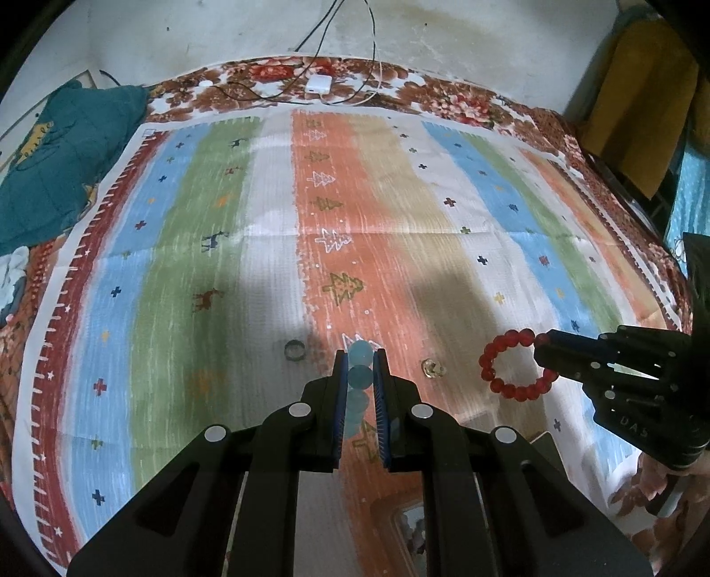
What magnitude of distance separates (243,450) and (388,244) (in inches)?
11.40

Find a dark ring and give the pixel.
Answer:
(295, 349)

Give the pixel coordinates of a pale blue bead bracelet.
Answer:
(358, 377)

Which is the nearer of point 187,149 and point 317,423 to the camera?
point 317,423

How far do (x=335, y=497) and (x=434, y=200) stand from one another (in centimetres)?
40.0

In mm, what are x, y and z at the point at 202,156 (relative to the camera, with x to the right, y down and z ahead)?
(-278, -242, 379)

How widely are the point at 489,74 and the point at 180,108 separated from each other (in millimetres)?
1096

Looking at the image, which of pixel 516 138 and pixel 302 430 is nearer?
pixel 302 430

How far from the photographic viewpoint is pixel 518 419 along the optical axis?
22.3 cm

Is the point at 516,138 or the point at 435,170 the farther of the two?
the point at 516,138

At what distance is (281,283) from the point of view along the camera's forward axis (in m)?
0.269

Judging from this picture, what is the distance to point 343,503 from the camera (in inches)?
6.55

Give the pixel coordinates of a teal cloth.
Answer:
(58, 160)

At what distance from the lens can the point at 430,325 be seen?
27.2 cm

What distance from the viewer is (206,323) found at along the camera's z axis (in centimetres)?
23.0

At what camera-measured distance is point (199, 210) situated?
30.8 centimetres

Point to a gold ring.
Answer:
[433, 369]

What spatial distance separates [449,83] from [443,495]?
43.48 inches

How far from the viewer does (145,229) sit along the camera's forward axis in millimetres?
279

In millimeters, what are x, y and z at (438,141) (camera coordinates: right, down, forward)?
(177, -343, 530)

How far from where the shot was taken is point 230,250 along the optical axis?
0.281m
